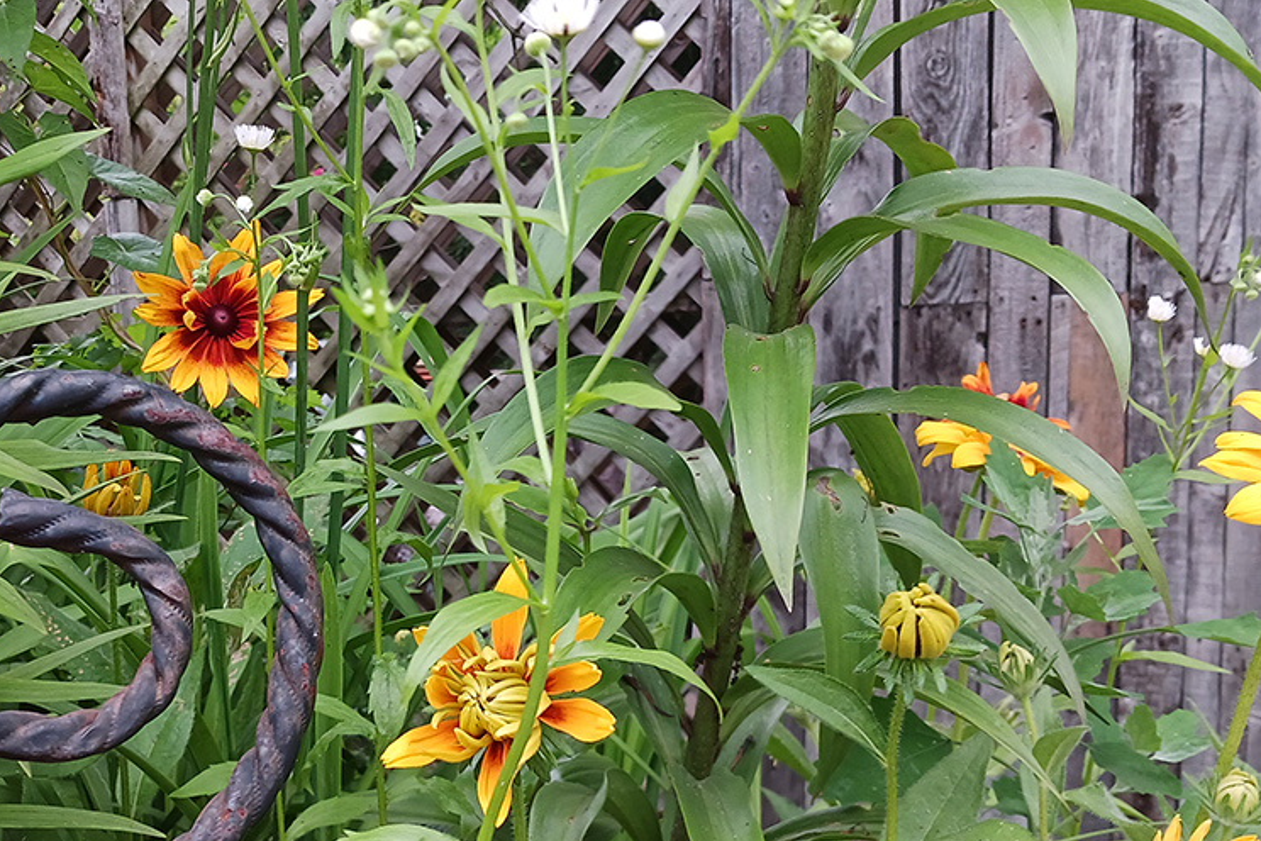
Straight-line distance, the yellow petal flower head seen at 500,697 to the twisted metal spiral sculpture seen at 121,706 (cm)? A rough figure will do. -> 16
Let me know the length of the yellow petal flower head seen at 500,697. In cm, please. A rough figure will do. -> 10
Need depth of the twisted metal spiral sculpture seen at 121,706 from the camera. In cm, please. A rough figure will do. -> 56
